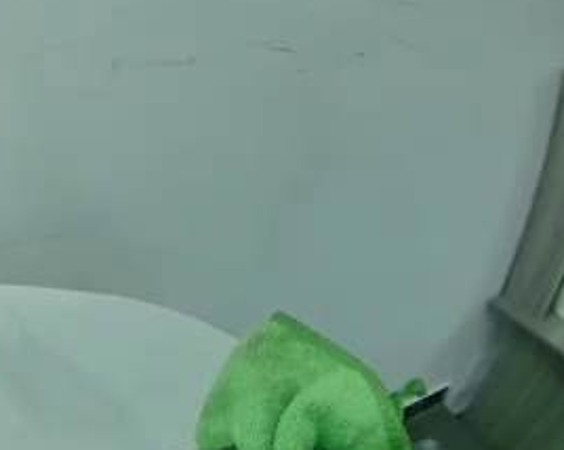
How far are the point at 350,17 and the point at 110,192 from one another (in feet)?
1.195

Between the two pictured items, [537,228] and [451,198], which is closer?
[451,198]

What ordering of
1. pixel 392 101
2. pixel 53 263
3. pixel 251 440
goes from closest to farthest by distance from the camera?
pixel 251 440 → pixel 53 263 → pixel 392 101

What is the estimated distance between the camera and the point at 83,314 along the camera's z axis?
0.629 ft

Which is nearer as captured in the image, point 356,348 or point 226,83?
point 226,83

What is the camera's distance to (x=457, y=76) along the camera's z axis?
49.0 centimetres

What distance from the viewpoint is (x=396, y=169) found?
1.651ft

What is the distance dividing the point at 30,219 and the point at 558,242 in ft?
3.310

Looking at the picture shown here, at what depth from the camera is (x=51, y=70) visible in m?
0.286

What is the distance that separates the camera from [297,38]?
37.9 cm

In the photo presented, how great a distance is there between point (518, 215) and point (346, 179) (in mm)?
542

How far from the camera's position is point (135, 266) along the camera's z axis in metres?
0.386

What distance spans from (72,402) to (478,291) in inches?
34.73

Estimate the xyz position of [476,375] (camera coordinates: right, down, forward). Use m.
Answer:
(0.651, 0.466, 0.873)

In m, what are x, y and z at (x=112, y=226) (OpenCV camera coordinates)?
(-0.202, -0.005, 0.360)

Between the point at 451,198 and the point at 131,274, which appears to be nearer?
the point at 131,274

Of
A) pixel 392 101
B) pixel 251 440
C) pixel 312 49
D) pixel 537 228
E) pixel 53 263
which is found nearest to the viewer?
pixel 251 440

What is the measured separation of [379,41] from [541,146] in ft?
1.740

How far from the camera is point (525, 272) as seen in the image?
0.728 metres

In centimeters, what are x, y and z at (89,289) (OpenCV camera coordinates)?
(-24.8, 7.3, 36.8)

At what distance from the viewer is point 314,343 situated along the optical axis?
114 mm

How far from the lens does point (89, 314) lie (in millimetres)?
192

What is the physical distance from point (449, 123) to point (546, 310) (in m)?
0.581
